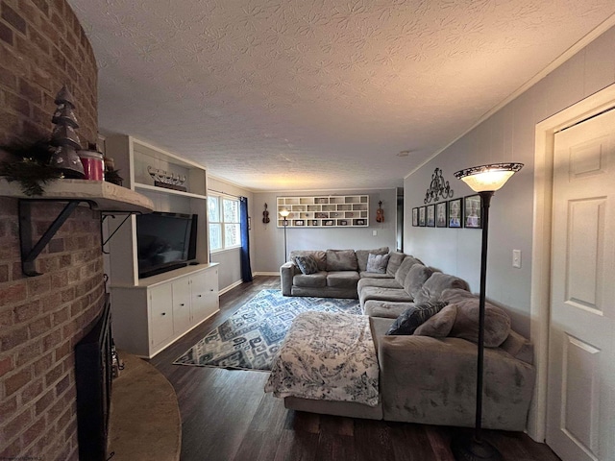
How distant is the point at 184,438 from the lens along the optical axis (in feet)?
5.64

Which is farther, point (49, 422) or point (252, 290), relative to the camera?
point (252, 290)

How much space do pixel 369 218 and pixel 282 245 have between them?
2407 millimetres

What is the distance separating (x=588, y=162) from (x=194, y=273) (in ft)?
12.4

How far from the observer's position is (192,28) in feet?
3.82

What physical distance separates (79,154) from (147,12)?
708 mm

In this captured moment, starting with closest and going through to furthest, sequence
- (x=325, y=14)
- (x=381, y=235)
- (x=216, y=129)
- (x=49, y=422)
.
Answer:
(x=49, y=422), (x=325, y=14), (x=216, y=129), (x=381, y=235)

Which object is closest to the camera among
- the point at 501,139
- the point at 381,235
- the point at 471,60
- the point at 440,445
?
the point at 471,60

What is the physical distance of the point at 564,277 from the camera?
1.50 metres

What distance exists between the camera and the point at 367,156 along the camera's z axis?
342 cm

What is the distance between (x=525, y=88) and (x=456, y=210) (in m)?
1.29

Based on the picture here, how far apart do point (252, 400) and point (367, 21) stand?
8.48 feet

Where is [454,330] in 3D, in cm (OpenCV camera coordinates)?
(107, 74, 189)

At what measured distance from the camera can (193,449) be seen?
164 cm

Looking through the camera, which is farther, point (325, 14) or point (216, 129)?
point (216, 129)

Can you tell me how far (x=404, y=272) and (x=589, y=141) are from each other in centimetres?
299

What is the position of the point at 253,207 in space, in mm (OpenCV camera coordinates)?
(-1467, -610, 6984)

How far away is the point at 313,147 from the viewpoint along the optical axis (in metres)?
2.98

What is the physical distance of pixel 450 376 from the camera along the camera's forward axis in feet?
5.59

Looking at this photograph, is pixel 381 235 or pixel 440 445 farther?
pixel 381 235

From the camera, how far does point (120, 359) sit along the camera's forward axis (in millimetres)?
1910

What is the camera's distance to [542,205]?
160 centimetres

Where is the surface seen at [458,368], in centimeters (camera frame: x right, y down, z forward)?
(99, 91, 170)
